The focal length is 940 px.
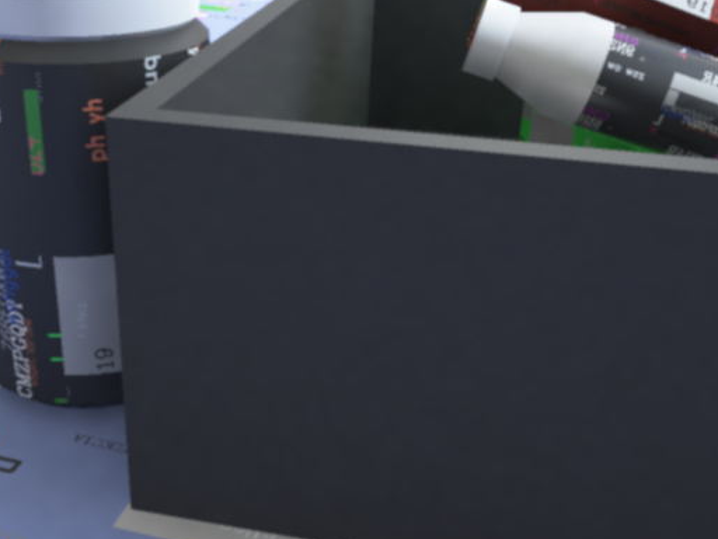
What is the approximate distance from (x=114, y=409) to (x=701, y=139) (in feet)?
0.78

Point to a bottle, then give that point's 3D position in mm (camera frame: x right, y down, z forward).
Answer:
[633, 84], at (103, -69, 360)

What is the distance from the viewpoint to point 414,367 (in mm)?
240

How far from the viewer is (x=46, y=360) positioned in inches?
12.03

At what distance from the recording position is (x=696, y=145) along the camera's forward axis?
1.201ft

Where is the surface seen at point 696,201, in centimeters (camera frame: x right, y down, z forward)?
(7.3, -1.5, 21.0)

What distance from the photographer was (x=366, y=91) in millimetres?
602

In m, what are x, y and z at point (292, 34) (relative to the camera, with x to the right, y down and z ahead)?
(-0.026, -0.093, 0.372)

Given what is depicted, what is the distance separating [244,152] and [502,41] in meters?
0.18

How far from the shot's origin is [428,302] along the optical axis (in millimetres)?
231

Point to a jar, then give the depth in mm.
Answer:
(46, 148), 274 mm

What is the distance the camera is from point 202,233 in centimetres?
23.3

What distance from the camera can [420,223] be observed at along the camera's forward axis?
223mm

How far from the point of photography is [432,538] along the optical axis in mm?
262
